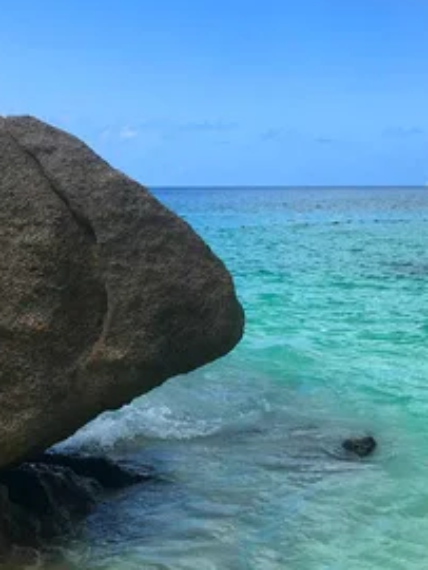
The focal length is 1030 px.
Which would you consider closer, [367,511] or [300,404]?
[367,511]

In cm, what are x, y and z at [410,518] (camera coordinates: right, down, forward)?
(156, 186, 849)

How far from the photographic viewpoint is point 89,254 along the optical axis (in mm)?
6982

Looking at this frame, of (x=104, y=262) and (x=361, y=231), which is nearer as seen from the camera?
(x=104, y=262)

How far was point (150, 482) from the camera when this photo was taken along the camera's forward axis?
30.6 feet

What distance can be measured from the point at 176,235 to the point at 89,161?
0.83m

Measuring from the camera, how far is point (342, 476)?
383 inches

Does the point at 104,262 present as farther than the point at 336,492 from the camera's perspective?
No

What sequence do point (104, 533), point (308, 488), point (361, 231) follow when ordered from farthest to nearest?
point (361, 231)
point (308, 488)
point (104, 533)

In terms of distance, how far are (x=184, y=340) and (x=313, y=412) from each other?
562 cm

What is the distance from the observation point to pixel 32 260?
6619 millimetres

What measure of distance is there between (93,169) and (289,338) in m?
11.5

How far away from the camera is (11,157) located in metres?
6.99

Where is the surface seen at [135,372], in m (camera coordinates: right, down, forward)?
(-0.53, 0.60, 7.04)

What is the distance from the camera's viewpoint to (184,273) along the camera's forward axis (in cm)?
735

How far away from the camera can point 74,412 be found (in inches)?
273

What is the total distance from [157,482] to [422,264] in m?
26.2

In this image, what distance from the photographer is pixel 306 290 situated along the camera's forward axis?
2645 centimetres

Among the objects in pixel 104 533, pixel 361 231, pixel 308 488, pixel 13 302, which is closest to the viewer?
pixel 13 302

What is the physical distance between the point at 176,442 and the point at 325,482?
2.00m

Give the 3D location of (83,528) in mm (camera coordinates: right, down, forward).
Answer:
(-1001, 1857, 7902)

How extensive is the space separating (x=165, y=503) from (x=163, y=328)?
2133 millimetres

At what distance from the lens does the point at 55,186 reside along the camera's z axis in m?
7.12
